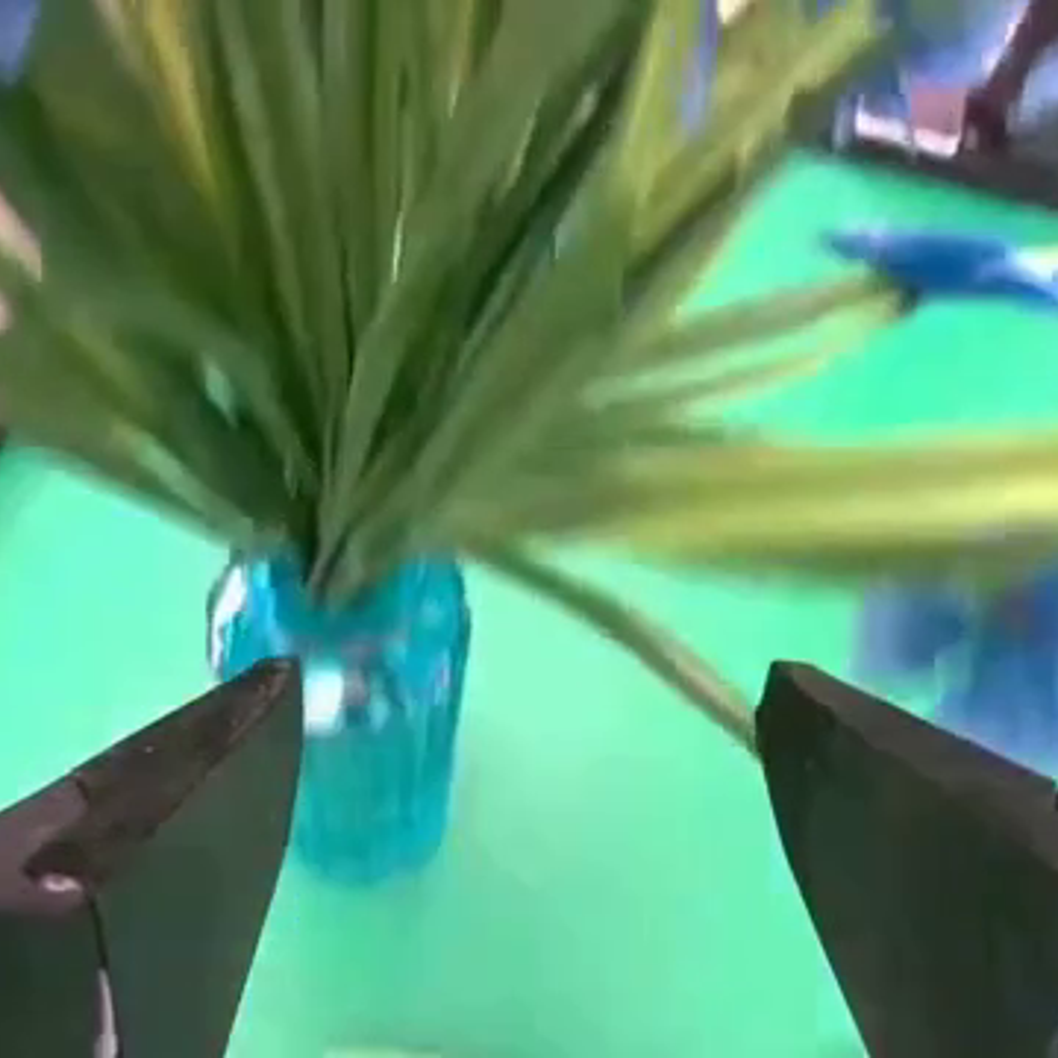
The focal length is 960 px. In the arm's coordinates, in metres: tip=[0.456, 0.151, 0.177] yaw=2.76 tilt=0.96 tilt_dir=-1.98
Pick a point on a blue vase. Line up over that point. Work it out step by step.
Blue vase: pixel (377, 650)
Where the gripper would land: (466, 987)
Error right in the image ≈ -0.022 m
Error up in the image ≈ 0.032 m
Image right, in the arm's axes = (cos(yaw), sin(yaw)) = (cos(2.76), sin(2.76)) = (-0.928, 0.372)
Image up, in the arm's axes = (-sin(yaw), cos(yaw)) = (-0.372, -0.928)
Move = error right × image right + error up × image up = -0.022 × (-0.928, 0.372) + 0.032 × (-0.372, -0.928) = (0.009, -0.038) m
New position = tip + move = (0.456, 0.151) + (0.009, -0.038) = (0.465, 0.113) m
Length of the move = √(0.009² + (-0.038)²) = 0.039 m
Lined up before the move (within 0.02 m)? 0.039 ≥ 0.02, so no
